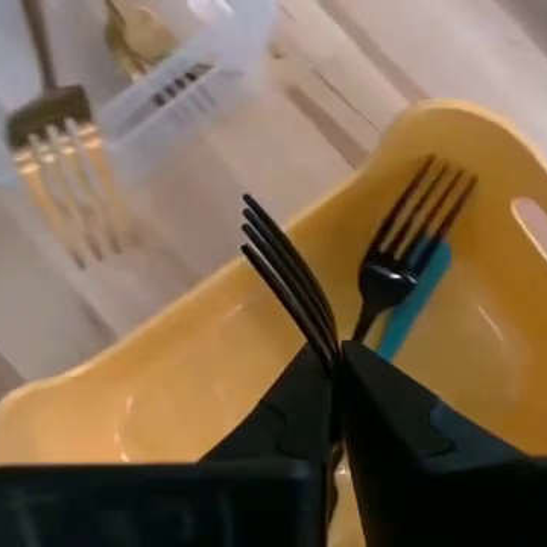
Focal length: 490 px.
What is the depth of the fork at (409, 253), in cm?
20.9
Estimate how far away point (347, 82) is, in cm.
24.0
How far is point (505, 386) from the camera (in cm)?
22.2
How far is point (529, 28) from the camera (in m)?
0.249
